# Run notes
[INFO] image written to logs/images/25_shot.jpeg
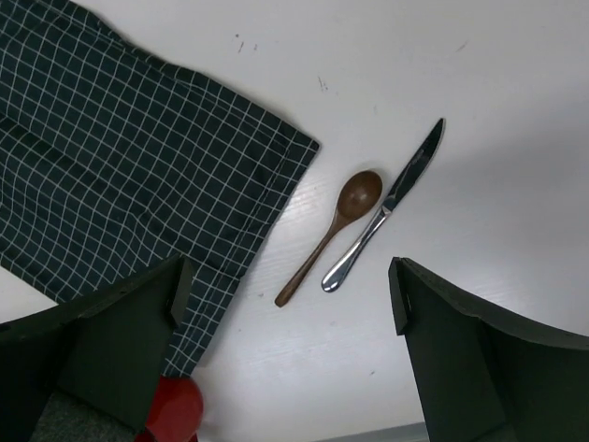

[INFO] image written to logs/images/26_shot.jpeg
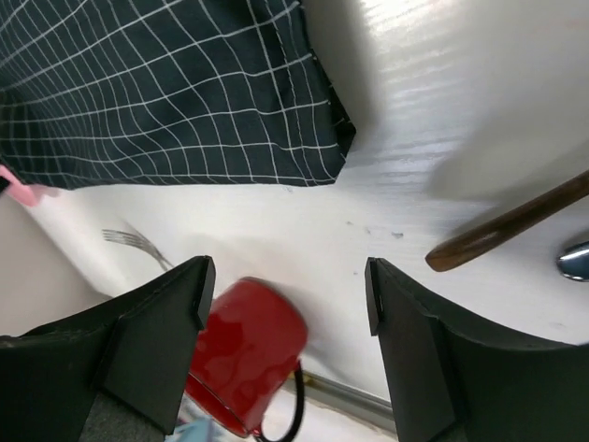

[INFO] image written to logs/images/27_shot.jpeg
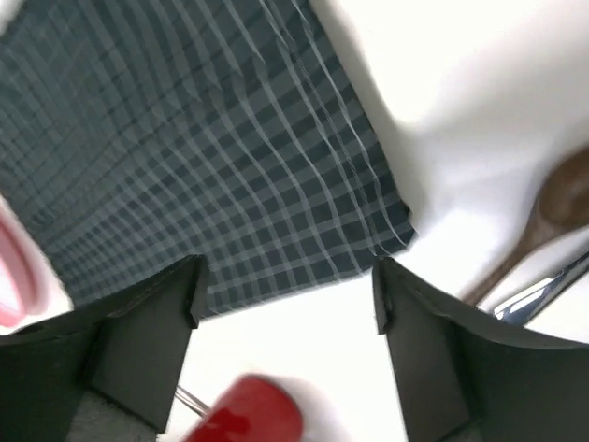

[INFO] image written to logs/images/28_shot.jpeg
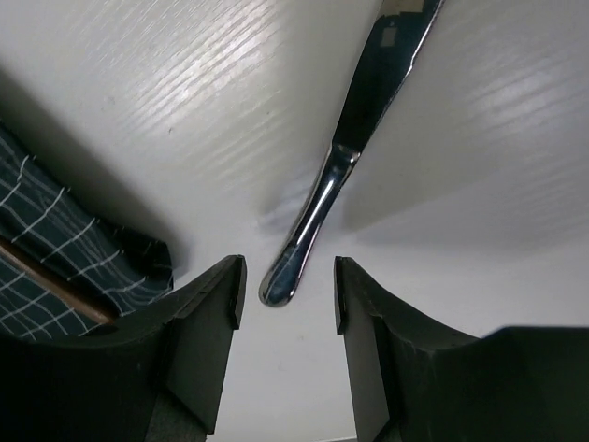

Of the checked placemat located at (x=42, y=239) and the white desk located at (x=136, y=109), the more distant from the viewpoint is the checked placemat.
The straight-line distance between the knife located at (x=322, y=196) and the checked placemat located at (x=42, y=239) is 14.1 centimeters.
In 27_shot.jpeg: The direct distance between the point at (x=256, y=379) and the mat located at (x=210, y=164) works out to 20.3 centimeters.
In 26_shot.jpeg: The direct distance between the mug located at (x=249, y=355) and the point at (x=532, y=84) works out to 22.3 centimeters.
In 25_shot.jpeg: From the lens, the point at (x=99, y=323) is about 9.0 centimeters away.
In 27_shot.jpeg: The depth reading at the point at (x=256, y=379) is 33.7 centimeters.
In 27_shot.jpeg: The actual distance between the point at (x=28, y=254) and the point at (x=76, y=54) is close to 29.1 centimeters.
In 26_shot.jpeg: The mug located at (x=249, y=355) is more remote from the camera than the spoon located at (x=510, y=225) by 11.9 centimeters.
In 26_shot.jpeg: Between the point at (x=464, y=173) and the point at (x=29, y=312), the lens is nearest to the point at (x=464, y=173).
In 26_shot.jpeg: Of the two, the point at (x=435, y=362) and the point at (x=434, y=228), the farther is the point at (x=434, y=228).
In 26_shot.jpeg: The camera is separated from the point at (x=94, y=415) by 7.2 centimeters.
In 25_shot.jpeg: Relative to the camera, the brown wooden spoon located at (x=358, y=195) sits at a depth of 31.9 centimeters.
